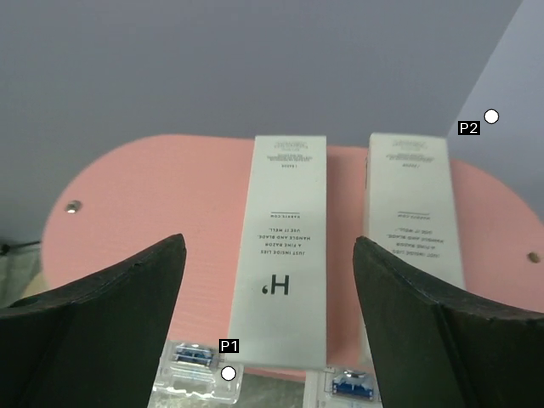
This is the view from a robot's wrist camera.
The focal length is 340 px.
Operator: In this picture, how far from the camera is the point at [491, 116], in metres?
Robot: I'd estimate 0.454 m.
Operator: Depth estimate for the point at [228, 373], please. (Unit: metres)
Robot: Close to 0.359 m.
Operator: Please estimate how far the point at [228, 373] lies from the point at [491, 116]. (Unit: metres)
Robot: About 0.470 m, straight-line.
